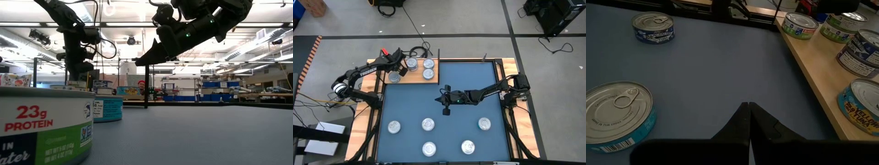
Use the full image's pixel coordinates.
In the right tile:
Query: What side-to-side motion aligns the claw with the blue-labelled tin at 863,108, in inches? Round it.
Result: Something like 6 inches right.
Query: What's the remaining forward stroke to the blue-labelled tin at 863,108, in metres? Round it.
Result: 0.08 metres along the approach axis.
